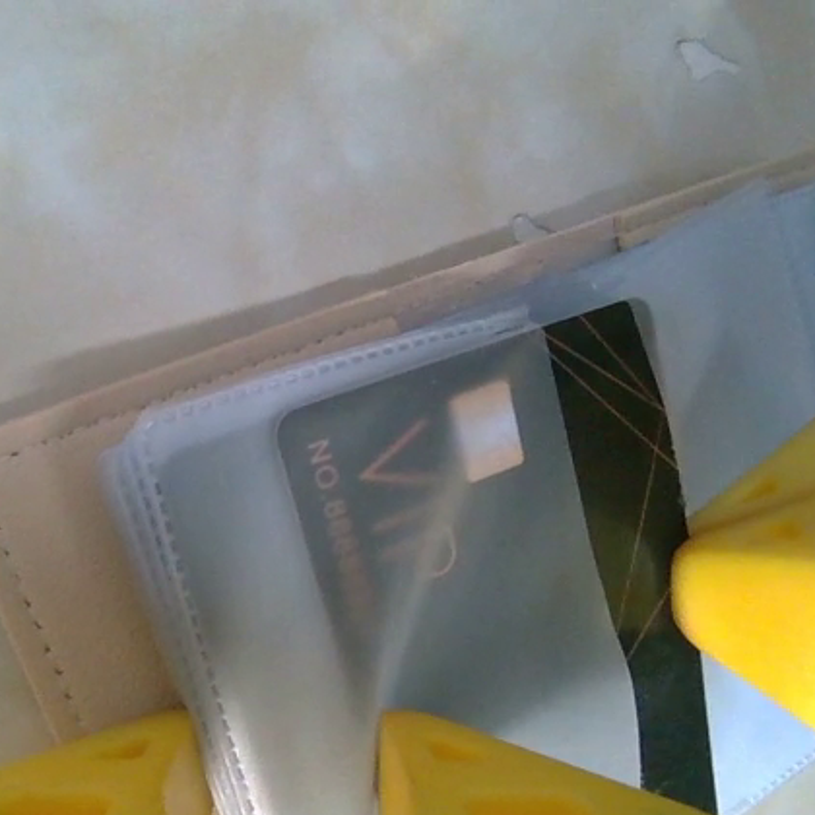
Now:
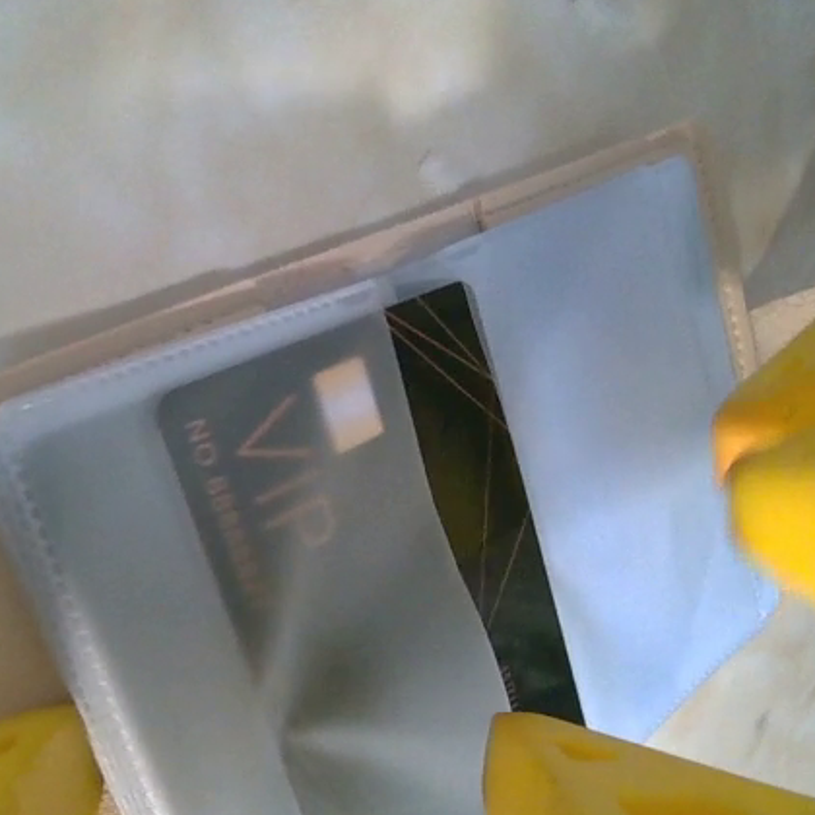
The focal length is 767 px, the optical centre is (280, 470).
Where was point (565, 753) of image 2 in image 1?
on the gripper
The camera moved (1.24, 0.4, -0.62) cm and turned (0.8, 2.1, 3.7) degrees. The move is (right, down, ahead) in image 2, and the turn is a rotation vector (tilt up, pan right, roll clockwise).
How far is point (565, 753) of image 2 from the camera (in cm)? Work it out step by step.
Same point in image 1: it moves with the camera, so can't triangulate
Estimated depth ≈ 7.9 cm
